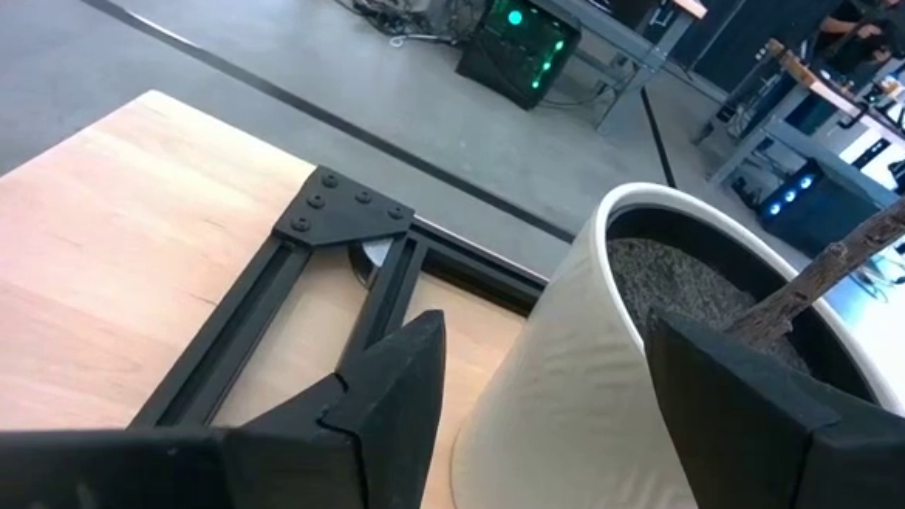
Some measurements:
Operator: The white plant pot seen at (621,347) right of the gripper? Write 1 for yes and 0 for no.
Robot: 1
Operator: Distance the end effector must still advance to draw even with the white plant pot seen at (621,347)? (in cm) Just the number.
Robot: 1.3
